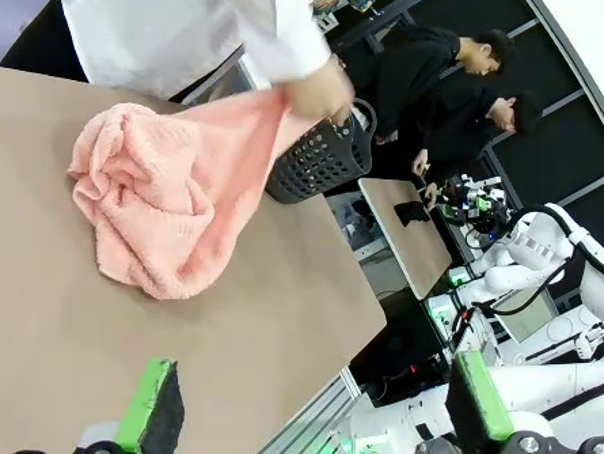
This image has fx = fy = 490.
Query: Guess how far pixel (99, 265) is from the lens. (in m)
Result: 0.556 metres
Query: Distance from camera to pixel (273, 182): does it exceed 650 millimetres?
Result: yes
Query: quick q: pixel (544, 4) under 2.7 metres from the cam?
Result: no
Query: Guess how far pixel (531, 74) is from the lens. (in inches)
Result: 169.8 inches
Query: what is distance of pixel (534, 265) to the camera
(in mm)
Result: 1986 millimetres
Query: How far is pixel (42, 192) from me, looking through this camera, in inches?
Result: 20.8 inches
